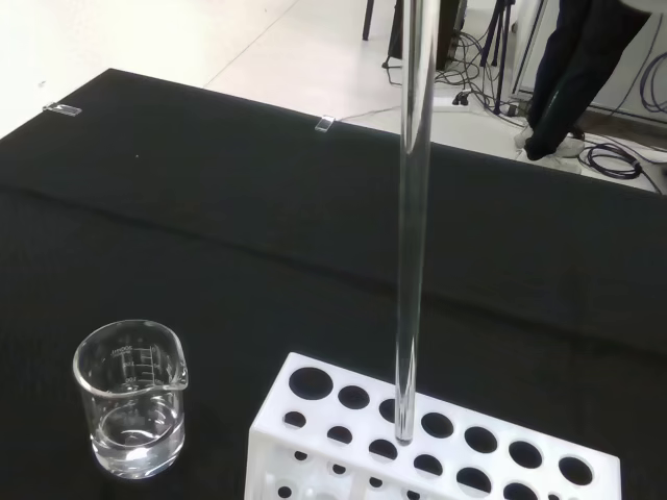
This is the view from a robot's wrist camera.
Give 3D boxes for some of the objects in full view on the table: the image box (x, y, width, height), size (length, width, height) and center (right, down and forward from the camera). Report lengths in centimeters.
1. glass beaker: [73, 320, 115, 159], [6.6, 6.6, 9.7], [-13.7, 10.6, 44.4] cm

